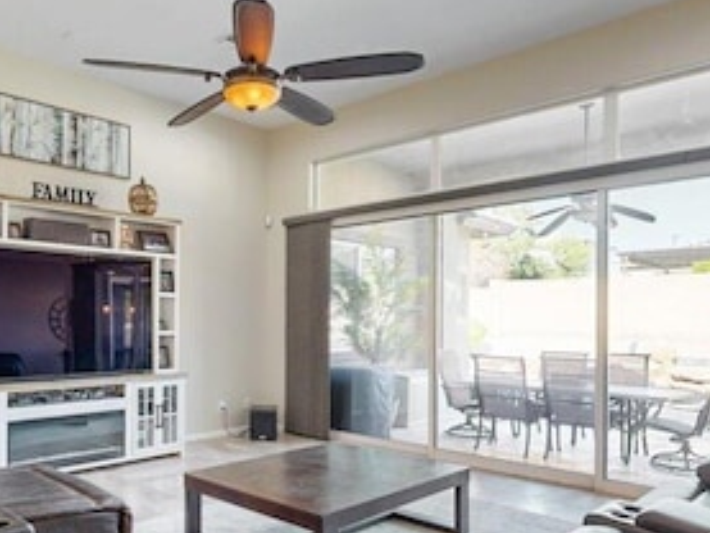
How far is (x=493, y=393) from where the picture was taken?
549 centimetres

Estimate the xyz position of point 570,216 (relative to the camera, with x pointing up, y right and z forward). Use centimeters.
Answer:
(34, 153, 519)

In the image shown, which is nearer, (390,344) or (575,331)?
(575,331)

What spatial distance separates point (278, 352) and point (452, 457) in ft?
6.96

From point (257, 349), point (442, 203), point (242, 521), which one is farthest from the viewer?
point (257, 349)

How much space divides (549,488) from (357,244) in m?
2.74

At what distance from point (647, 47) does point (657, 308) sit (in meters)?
1.78

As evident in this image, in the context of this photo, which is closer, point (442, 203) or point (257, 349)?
point (442, 203)

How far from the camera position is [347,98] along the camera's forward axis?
20.6 feet

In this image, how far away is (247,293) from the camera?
6715 millimetres

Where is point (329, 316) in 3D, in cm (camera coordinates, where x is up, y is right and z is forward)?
(-51, -30, 632)

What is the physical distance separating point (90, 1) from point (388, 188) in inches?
120

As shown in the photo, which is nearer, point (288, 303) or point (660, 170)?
point (660, 170)

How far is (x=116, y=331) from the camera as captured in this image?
16.7 feet

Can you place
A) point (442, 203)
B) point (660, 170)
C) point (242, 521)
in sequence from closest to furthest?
point (242, 521) → point (660, 170) → point (442, 203)

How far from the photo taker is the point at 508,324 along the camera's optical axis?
214 inches

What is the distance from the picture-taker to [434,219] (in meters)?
5.88

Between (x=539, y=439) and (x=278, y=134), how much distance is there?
397cm

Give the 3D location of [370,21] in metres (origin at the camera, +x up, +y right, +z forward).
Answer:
(1.70, 0.05, 4.76)

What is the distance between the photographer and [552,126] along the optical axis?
5.37m

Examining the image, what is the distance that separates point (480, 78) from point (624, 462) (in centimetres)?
315

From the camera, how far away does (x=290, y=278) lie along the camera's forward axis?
6628 millimetres

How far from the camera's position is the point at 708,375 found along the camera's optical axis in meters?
4.65
